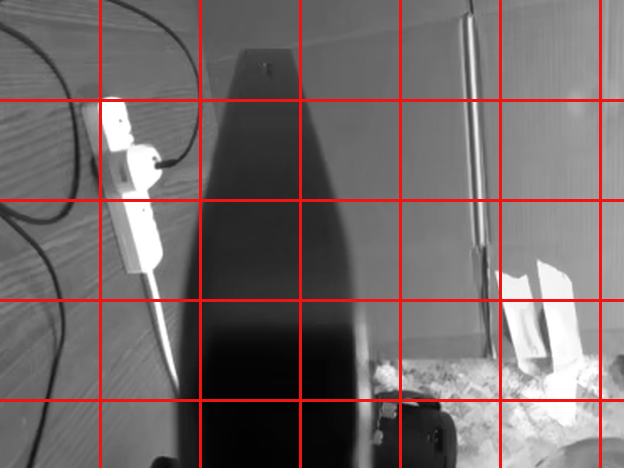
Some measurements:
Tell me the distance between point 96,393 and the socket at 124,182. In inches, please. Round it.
about 9 inches
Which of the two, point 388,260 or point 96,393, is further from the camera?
point 388,260
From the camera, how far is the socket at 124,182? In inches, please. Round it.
about 23 inches
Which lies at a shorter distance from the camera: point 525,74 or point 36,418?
point 36,418
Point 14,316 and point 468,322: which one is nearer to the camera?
point 14,316
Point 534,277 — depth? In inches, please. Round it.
about 38 inches
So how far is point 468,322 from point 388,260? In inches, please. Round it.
about 7 inches
